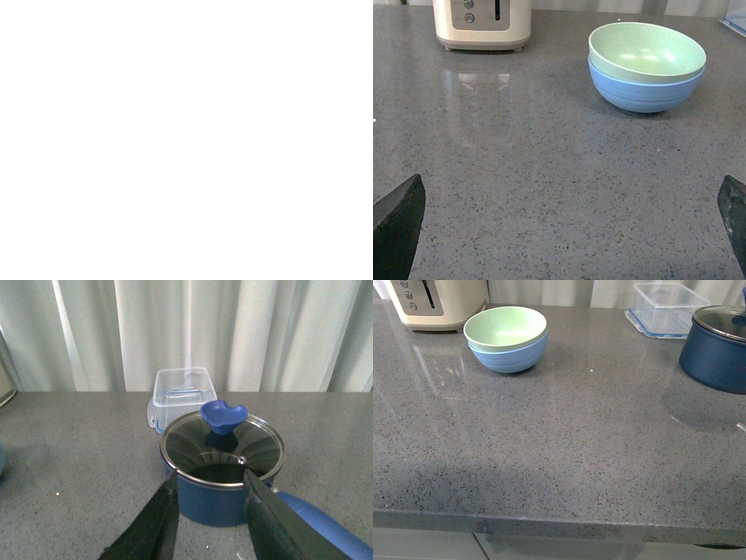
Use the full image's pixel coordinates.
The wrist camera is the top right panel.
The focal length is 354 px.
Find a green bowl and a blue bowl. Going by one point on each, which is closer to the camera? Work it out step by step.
Green bowl: pixel (646, 50), depth ~ 48.8 cm
Blue bowl: pixel (642, 95), depth ~ 38.9 cm
Depths: 38.9 < 48.8
Closer to the camera: blue bowl
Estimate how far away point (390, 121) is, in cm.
39.7
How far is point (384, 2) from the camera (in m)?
0.759
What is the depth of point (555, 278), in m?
0.247
